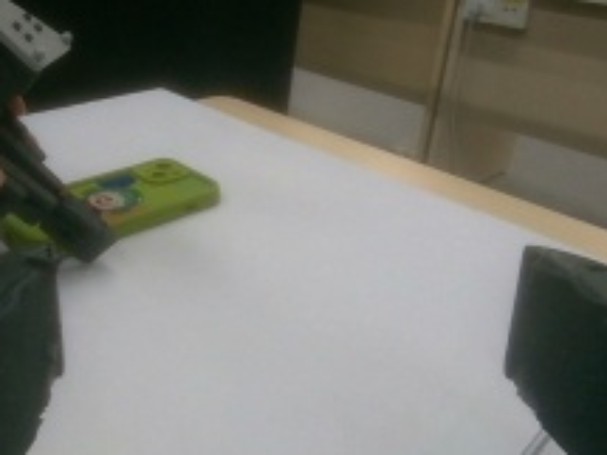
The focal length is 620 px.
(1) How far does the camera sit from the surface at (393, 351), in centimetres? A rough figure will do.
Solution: It's about 32 centimetres away.
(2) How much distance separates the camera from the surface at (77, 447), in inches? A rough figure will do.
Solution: I'd estimate 9 inches.
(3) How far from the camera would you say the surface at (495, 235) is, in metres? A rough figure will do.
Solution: 0.45 metres or so.
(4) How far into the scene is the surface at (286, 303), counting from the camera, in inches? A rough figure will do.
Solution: 14 inches.
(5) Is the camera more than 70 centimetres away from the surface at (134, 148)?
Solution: nope
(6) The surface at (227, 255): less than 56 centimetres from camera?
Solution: yep
